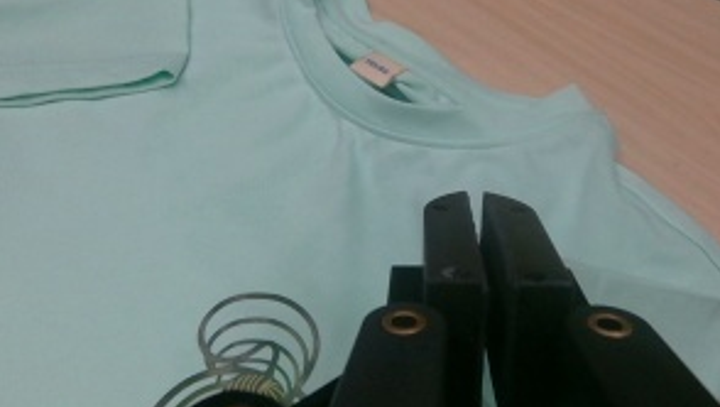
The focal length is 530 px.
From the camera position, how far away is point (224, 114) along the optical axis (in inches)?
7.58

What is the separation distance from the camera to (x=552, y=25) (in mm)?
217

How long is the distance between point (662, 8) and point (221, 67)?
0.190 metres

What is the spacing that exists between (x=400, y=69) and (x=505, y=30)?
5.5cm

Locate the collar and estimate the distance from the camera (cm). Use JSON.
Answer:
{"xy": [393, 96], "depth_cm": 19.2}

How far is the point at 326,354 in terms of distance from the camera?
14.3 cm

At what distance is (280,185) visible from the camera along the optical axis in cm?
17.4

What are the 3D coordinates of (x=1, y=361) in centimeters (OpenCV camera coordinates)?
(-9.1, 4.0, 14.7)

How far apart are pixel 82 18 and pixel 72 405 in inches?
6.08

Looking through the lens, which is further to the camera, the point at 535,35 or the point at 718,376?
the point at 535,35

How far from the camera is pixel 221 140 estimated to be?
18.6 centimetres

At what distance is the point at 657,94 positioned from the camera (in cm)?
19.3

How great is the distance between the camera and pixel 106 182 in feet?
0.584

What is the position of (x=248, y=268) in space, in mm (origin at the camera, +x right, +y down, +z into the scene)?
(-31, 19, 159)

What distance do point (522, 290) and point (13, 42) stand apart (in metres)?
0.221

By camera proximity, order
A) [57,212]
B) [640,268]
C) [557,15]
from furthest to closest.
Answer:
[557,15], [57,212], [640,268]

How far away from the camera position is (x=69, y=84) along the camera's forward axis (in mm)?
202

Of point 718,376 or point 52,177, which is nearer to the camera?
point 718,376
